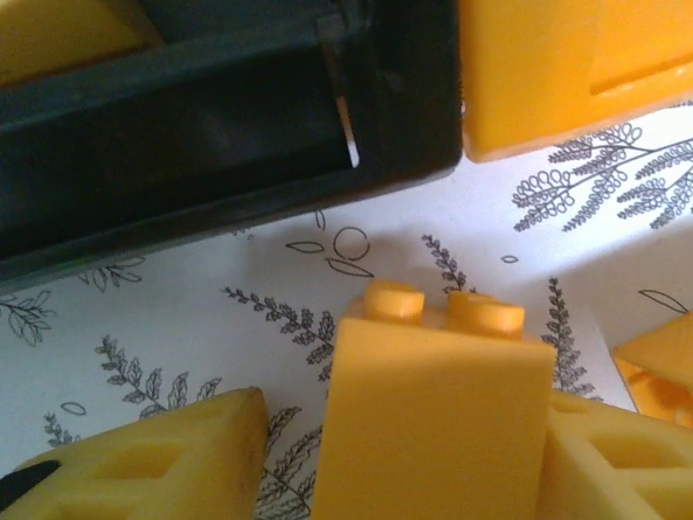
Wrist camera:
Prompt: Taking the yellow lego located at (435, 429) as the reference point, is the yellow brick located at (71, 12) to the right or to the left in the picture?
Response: left

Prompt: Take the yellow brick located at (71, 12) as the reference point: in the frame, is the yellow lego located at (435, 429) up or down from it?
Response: down

